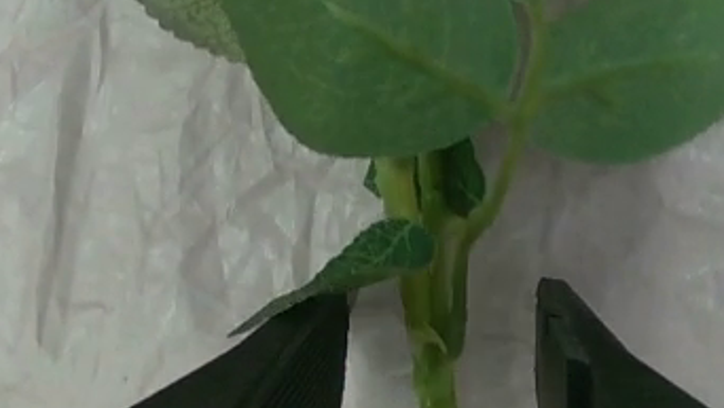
1. What's the depth to the point at (x=706, y=328), in mm? Leave out the unit.
144
2. Okay, the point at (x=147, y=53) versus the point at (x=585, y=381): which one's closer to the camera?
point at (x=585, y=381)
3. Range to the point at (x=20, y=199), in mm? Leave out the unit.
158
4. Guess how far the point at (x=420, y=332) is from the lens. Report lengths in mm. Leave out the unit.
148
